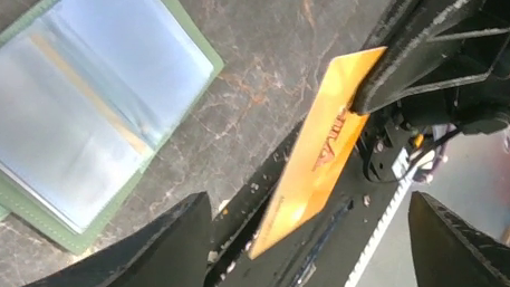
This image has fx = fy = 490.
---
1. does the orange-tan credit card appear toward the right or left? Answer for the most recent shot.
right
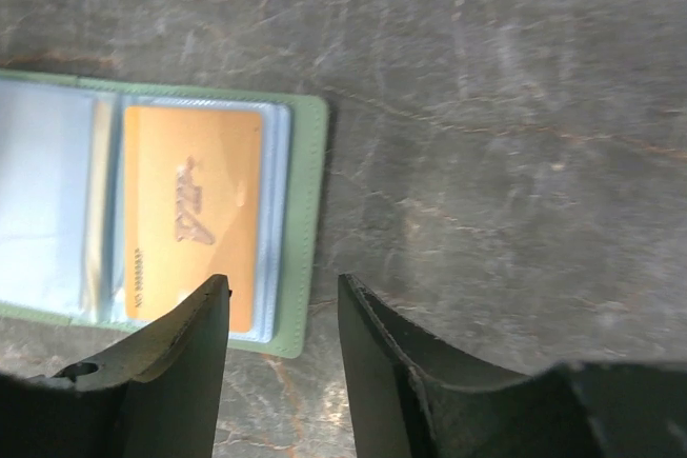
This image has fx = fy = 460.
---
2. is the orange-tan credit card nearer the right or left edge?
left
